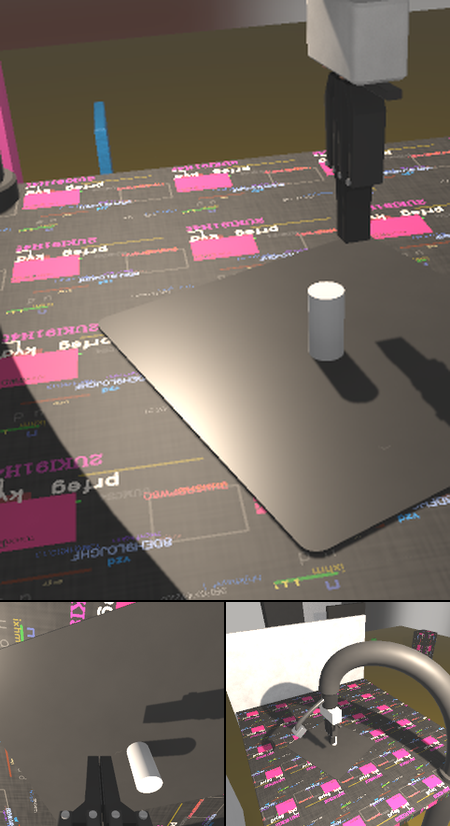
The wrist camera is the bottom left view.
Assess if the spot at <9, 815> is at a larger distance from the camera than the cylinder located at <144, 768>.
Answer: yes
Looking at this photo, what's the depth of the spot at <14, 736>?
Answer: 0.203 m
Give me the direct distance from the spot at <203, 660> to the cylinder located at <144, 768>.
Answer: 0.104 m
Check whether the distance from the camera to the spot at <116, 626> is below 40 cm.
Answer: yes
